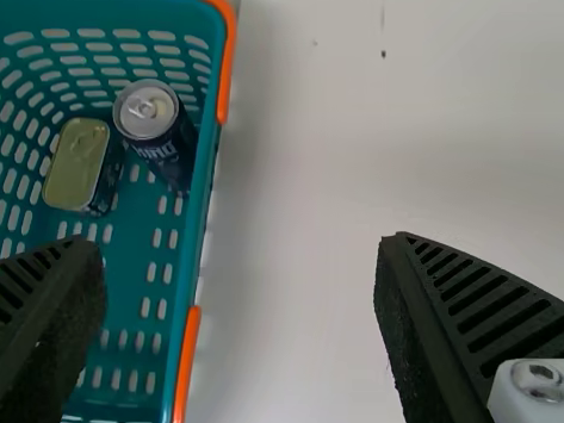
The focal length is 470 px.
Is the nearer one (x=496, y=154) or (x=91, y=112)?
(x=496, y=154)

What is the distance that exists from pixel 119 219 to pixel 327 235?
0.264m

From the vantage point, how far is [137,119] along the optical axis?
0.371 m

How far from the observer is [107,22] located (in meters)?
0.403

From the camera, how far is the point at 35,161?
487 millimetres

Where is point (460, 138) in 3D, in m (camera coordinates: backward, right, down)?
(-0.368, 0.141, -0.057)

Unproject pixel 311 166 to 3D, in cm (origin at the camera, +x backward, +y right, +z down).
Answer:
(-36.8, 2.3, -3.6)

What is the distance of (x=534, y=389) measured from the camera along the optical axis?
0.218ft

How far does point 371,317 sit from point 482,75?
21.8cm

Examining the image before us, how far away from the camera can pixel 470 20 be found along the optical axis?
0.396m

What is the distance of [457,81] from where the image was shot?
0.381m

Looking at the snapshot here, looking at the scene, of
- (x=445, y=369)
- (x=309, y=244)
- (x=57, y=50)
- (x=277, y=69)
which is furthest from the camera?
(x=57, y=50)

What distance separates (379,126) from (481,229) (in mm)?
110

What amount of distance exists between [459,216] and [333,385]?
15.5cm

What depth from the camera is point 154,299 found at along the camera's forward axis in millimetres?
483

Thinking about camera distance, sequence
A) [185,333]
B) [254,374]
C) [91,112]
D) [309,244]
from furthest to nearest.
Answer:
[91,112] > [309,244] > [254,374] > [185,333]

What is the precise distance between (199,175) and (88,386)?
29.5cm

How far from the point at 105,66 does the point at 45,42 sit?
0.057 meters

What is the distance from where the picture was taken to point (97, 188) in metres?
0.468

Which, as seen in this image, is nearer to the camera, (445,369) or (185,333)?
(445,369)

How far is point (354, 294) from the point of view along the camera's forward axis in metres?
0.341

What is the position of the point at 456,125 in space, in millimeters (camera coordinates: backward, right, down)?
(-371, 139, -68)
